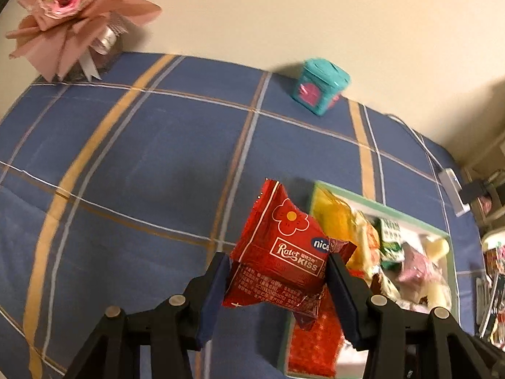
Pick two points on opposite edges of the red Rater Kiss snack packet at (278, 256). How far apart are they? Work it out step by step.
Real size ≈ 4.7 cm
Edges: (239, 238), (324, 278)
Size in pixels = √((324 − 239)² + (278 − 238)²) = 94 px
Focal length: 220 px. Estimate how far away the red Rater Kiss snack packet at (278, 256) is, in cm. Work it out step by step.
Depth = focal length × real size / size in pixels = 220 × 4.7 / 94 = 11.0 cm
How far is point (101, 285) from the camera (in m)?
0.176
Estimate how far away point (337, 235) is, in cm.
23.9
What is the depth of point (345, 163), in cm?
35.7
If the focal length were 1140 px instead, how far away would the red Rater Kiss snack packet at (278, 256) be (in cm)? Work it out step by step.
Depth = focal length × real size / size in pixels = 1140 × 4.7 / 94 = 57.0 cm
